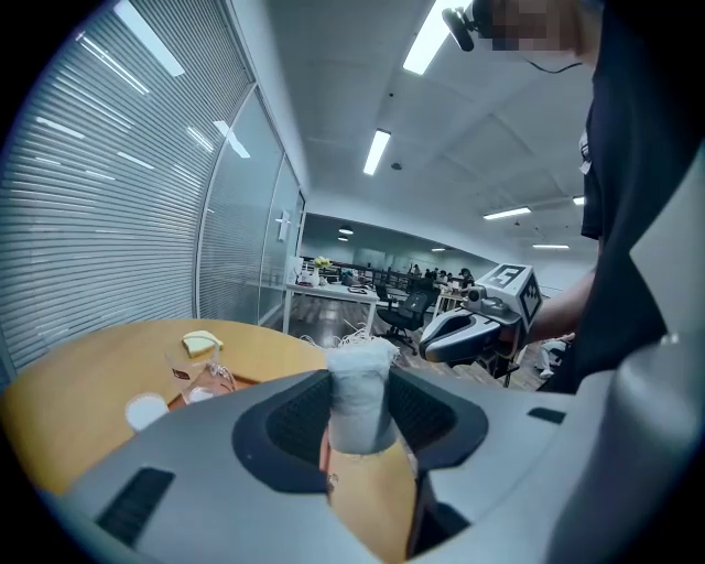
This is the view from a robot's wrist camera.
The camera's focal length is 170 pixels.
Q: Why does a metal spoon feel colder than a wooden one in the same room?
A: Metal conducts heat away from your hand faster than wood does.
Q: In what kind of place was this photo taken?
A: An office
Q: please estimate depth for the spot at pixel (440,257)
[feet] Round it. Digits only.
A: 14
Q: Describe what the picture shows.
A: A gripper holds a whitish object near a round table in an office, while a person in a dark shirt stands to the right with another gripper device.
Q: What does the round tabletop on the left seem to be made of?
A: Wood, or something with a wood-like finish
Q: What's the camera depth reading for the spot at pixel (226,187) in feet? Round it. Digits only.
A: 3
